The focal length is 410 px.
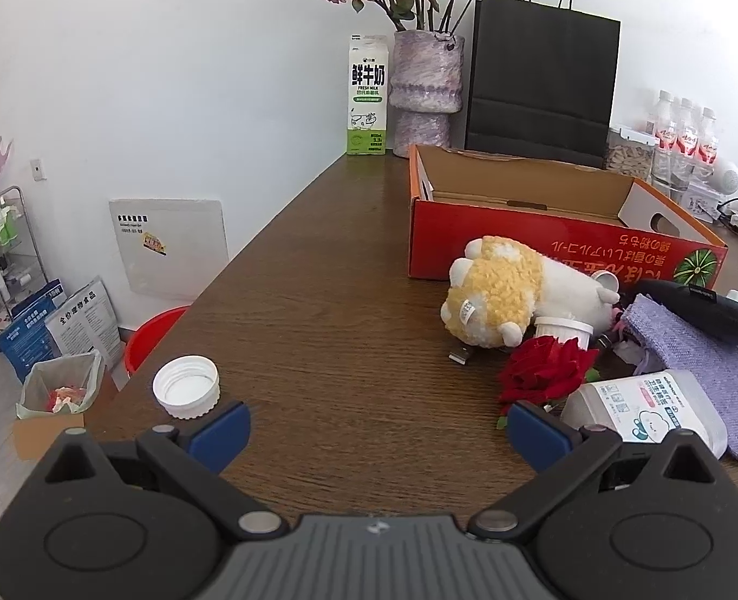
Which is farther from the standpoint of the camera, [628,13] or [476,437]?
[628,13]

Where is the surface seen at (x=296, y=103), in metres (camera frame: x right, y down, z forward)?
(-0.158, -0.424, 0.795)

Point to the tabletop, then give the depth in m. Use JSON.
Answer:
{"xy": [329, 321], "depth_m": 0.296}

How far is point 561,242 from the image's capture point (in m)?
0.309

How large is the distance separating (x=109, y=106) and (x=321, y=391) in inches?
43.30

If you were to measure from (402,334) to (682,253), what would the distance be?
0.914 feet

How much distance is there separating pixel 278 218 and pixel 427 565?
448 millimetres

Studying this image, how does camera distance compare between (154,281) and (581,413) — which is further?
(154,281)

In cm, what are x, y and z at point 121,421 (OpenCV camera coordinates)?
(-15.2, 7.4, 20.7)

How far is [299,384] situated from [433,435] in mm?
87

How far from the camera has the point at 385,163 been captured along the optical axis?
2.237 ft

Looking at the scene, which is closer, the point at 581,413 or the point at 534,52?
the point at 581,413

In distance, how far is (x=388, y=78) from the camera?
0.652 metres

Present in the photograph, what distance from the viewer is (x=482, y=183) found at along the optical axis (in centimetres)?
51.2

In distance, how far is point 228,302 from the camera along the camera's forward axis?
1.035 ft

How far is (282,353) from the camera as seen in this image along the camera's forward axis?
265 millimetres

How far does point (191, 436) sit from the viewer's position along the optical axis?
3.90 inches

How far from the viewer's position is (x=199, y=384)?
0.726 ft
